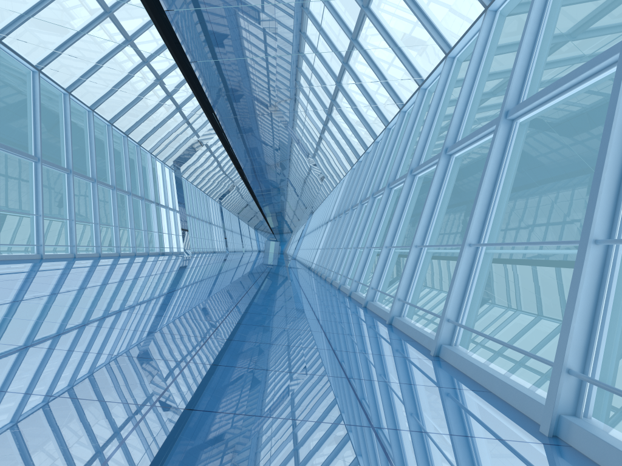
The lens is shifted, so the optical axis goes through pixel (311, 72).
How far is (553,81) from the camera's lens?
1540 inches

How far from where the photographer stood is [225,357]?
3.49m

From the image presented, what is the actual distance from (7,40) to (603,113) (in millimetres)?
41254

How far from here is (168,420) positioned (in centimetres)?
218

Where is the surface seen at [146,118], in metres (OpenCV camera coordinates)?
(-4.88, 1.34, 15.21)

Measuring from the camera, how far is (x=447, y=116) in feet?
95.5

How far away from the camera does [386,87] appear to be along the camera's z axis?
1133cm

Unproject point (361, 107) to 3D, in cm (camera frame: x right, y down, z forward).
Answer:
(126, 85, 1275)

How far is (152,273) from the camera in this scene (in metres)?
10.8

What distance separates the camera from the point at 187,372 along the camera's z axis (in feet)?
9.84

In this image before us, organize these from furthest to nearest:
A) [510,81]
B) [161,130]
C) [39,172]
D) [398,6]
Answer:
[161,130] > [39,172] > [398,6] > [510,81]

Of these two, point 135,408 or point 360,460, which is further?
point 135,408

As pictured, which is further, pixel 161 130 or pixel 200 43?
pixel 161 130

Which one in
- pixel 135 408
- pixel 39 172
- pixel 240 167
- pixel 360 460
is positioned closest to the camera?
pixel 360 460

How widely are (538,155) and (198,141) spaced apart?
25.9m

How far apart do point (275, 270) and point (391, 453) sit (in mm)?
17325

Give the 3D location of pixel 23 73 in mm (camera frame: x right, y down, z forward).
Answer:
(-20882, 15, 37338)

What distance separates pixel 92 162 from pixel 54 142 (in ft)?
63.2

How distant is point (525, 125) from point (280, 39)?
3083 centimetres

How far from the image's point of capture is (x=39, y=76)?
1322 cm

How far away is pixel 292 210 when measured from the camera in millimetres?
44262

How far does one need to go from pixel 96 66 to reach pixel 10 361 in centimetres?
868

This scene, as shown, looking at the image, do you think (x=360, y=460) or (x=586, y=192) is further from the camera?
(x=586, y=192)
